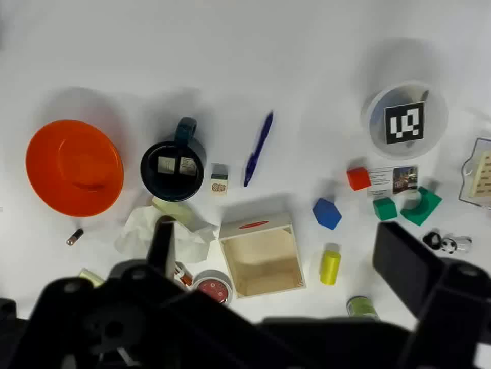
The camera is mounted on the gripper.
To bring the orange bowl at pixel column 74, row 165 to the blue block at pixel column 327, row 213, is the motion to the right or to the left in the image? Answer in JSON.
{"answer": "right"}

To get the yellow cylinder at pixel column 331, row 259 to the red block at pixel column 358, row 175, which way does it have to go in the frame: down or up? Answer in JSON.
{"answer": "up"}

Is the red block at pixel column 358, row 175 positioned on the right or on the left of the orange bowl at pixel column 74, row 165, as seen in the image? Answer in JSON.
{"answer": "right"}

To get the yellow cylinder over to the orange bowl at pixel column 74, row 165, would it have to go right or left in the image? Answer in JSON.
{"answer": "left"}

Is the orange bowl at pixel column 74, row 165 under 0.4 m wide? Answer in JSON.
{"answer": true}

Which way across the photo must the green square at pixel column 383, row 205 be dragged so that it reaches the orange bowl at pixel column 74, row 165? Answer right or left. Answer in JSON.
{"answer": "left"}

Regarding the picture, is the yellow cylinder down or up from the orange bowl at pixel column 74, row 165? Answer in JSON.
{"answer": "down"}

